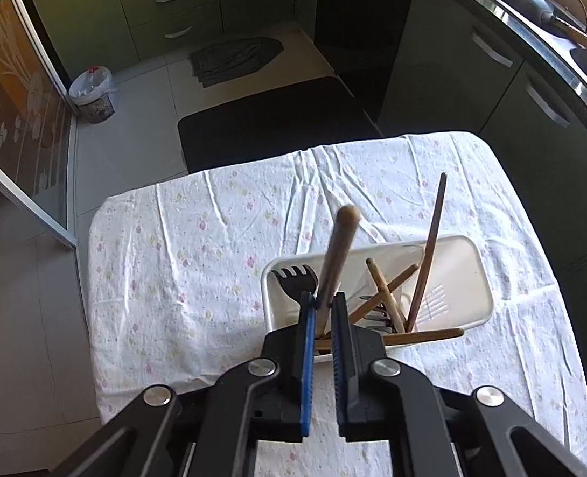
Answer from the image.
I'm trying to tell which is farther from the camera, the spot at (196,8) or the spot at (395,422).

spot at (196,8)

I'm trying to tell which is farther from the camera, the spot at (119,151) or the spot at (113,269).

spot at (119,151)

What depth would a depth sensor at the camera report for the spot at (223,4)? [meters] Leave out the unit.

1.34

